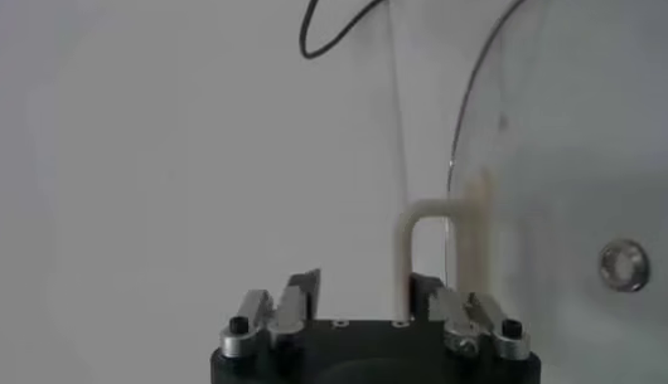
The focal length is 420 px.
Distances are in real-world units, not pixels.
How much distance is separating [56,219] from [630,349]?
22.77 inches

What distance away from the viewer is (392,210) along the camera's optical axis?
534mm

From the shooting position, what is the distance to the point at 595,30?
164 millimetres

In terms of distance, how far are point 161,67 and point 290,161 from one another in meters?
0.20

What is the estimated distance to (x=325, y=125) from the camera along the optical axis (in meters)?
0.54

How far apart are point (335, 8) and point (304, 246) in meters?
0.31

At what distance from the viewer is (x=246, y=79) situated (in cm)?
52.9

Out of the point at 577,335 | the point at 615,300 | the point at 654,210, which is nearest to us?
the point at 654,210

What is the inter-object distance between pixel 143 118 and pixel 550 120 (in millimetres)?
469

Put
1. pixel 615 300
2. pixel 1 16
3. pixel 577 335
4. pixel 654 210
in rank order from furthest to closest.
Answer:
pixel 1 16 > pixel 577 335 > pixel 615 300 > pixel 654 210

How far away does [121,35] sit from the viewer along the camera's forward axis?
510mm

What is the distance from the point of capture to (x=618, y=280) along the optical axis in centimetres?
16.1

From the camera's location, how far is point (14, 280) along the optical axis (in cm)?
51.0

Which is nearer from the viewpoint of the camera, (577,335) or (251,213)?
(577,335)

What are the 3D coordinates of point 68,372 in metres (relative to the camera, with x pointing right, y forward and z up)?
(-0.328, 0.518, -0.222)

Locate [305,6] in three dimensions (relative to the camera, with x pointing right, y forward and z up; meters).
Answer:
(-0.037, 0.539, 0.243)

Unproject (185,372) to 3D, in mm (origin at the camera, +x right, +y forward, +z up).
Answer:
(-185, 524, -225)

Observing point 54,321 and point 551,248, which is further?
point 54,321

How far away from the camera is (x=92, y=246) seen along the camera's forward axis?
0.52 m

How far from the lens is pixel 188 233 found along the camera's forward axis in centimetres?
52.3

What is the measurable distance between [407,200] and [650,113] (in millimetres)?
389

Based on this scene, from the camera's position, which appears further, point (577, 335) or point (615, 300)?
point (577, 335)

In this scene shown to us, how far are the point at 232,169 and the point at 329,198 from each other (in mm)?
128
